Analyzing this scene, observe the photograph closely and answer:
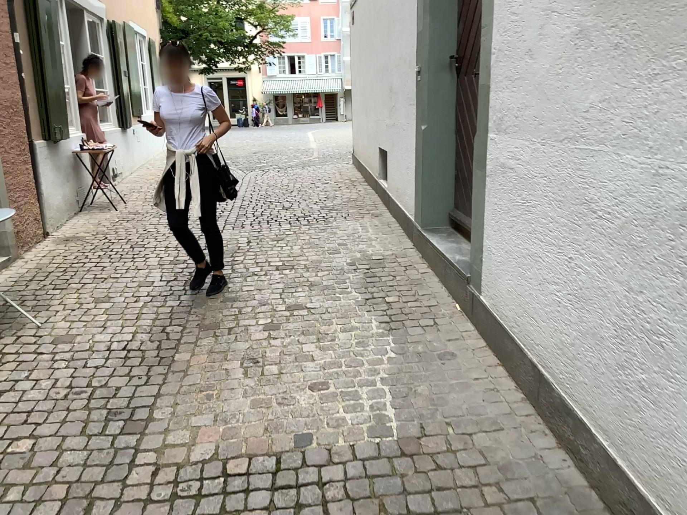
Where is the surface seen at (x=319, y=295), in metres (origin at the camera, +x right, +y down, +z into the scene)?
(-0.12, 0.25, 3.77)

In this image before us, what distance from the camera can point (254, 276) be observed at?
13.7 ft

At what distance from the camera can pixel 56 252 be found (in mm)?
4895

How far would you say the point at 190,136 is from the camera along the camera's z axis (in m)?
3.68

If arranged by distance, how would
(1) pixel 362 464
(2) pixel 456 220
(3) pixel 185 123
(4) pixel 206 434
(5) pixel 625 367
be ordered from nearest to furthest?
(5) pixel 625 367 → (1) pixel 362 464 → (4) pixel 206 434 → (3) pixel 185 123 → (2) pixel 456 220

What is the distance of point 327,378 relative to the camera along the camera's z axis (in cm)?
273

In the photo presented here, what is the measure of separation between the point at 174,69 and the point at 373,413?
2530 mm

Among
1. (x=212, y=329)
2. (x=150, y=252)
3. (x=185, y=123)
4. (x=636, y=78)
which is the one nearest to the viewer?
(x=636, y=78)

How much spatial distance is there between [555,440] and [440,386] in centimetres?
57

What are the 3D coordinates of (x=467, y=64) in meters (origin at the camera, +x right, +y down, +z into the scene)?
(0.89, -1.33, 3.93)

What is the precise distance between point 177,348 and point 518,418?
1.80 metres

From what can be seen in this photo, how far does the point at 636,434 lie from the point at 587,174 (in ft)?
2.71

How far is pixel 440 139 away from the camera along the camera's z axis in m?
4.41

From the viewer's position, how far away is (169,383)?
2.77 m

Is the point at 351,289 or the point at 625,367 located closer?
the point at 625,367

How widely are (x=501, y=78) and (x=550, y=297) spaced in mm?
1067

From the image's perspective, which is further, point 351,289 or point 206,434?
point 351,289

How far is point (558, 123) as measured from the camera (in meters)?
2.09

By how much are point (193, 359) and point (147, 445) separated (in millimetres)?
713

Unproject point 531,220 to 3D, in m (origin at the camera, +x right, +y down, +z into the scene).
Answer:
(0.80, -0.16, 2.38)

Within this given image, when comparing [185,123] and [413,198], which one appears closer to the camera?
[185,123]

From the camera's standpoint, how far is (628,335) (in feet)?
5.56

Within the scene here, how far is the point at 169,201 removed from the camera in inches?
149
